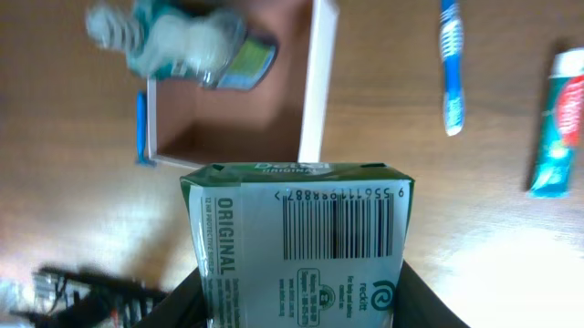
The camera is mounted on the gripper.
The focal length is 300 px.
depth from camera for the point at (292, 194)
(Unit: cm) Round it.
The point at (292, 194) sits about 6 centimeters away.

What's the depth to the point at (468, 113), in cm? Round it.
Depth: 32 centimeters.

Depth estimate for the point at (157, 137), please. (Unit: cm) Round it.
Roughly 36 centimeters from the viewpoint.

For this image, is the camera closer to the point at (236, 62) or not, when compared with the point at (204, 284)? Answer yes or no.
No.

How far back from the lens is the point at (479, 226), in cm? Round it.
Estimated at 34 centimeters.

